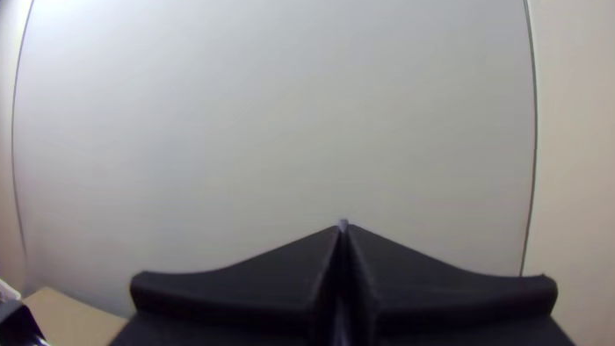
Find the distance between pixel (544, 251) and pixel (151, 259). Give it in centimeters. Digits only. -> 112.4
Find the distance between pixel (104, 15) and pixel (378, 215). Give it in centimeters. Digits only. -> 100.1
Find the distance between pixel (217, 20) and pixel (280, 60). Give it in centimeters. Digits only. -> 20.5
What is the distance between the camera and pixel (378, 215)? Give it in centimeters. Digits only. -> 69.8
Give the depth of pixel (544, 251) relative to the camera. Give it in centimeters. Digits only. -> 64.9
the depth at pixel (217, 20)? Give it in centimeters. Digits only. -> 66.8
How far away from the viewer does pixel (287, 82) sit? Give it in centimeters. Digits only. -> 67.5
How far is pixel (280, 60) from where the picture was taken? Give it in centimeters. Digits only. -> 67.0
